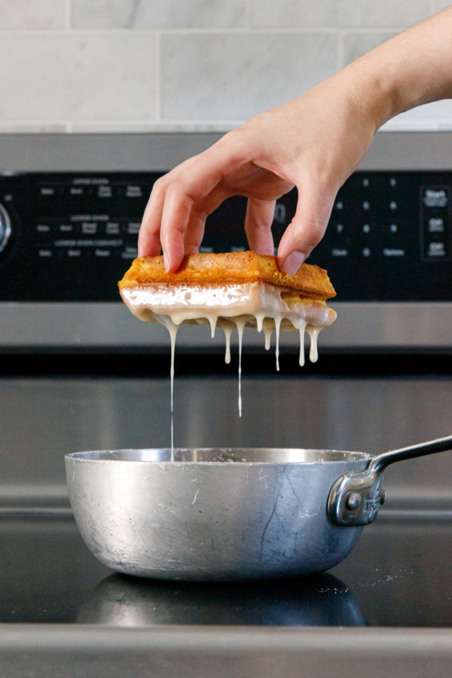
**Question:** What's the camera's distance to the saucepan rim at column 232, row 461 in cm? Return JSON.
**Answer:** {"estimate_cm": 66.8}

**Question:** How long is the saucepan rim at column 232, row 461 in actual size in cm? Return JSON.
**Answer:** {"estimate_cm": 18.3}

